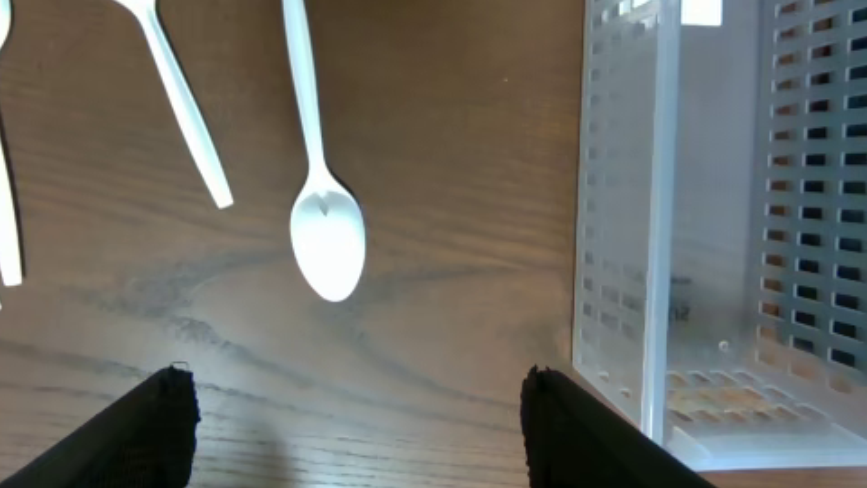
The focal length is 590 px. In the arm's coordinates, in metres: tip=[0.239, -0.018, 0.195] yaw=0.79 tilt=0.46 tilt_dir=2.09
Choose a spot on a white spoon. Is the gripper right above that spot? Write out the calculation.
White spoon: pixel (326, 226)
Going straight down, the gripper lands at: (296, 252)
Gap right in the picture ≈ 0.015 m
Gap up in the picture ≈ 0.013 m
Picture right, in the arm's axes = (cos(yaw), sin(yaw)) = (cos(0.79), sin(0.79)) = (0.704, 0.710)
Picture up, in the arm's axes = (-sin(yaw), cos(yaw)) = (-0.710, 0.704)
Move = gap right · picture right + gap up · picture up = 0.015 · (0.704, 0.710) + 0.013 · (-0.710, 0.704) = (0.001, 0.020) m
Target = tip + move = (0.239, -0.018) + (0.001, 0.020) = (0.240, 0.002) m
Length of the move = √(0.001² + 0.020²) = 0.02002 m
Lined up (within 0.02 m)? 0.02002 ≥ 0.02, so no
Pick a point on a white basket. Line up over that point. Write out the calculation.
White basket: pixel (752, 319)
Going straight down, the gripper lands at: (296, 252)
Gap right in the picture ≈ 0.252 m
Gap up in the picture ≈ -0.037 m
Picture right, in the arm's axes = (cos(yaw), sin(yaw)) = (cos(0.79), sin(0.79)) = (0.704, 0.710)
Picture up, in the arm's axes = (-sin(yaw), cos(yaw)) = (-0.710, 0.704)
Move = gap right · picture right + gap up · picture up = 0.252 · (0.704, 0.710) + (-0.037) · (-0.710, 0.704) = (0.204, 0.153) m
Target = tip + move = (0.239, -0.018) + (0.204, 0.153) = (0.443, 0.135) m
Length of the move = √(0.204² + 0.153²) = 0.255 m
Lined up before moving (within 0.02 m)? 0.255 ≥ 0.02, so no
